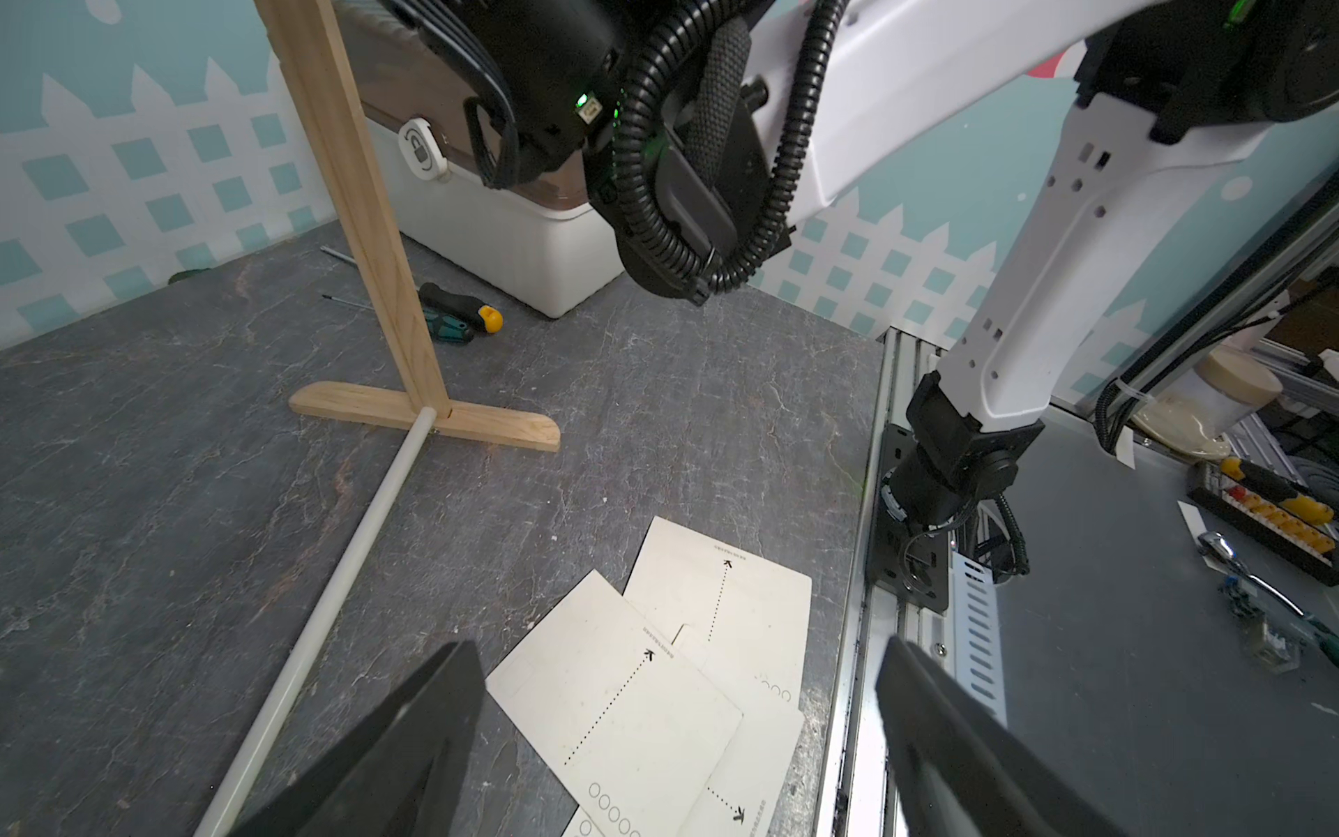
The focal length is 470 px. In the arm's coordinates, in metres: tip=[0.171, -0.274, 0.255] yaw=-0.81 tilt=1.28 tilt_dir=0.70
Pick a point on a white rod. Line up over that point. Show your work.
White rod: at (225, 806)
Going straight down, the gripper lands at: (591, 833)
Offset right in the image ≈ -0.183 m
Offset up in the image ≈ 0.005 m
Image right, in the arm's axes = (cos(yaw), sin(yaw)) = (cos(-0.81), sin(-0.81)) = (0.689, -0.724)
Image up, in the arm's axes = (-sin(yaw), cos(yaw)) = (0.724, 0.689)
Move = offset right × image right + offset up × image up = -0.183 × (0.689, -0.724) + 0.005 × (0.724, 0.689) = (-0.122, 0.136) m
Goal = tip + move = (0.171, -0.274) + (-0.122, 0.136) = (0.049, -0.138) m
Distance to move = √((-0.122)² + 0.136²) = 0.183 m
Lined up already (within 0.02 m)? 0.183 ≥ 0.02, so no
